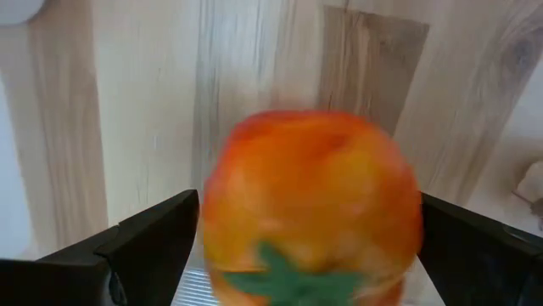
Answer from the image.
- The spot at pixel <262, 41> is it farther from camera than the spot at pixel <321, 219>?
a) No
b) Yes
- b) Yes
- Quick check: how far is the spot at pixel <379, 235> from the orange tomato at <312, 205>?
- 0.021 m
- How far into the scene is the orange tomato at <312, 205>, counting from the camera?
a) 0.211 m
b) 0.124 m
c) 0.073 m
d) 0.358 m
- c) 0.073 m
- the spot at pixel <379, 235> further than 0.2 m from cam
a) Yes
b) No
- b) No
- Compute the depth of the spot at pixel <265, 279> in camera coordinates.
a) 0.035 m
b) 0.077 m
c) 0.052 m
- b) 0.077 m
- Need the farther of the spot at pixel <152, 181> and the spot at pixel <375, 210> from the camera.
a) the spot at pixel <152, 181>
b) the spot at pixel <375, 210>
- a) the spot at pixel <152, 181>
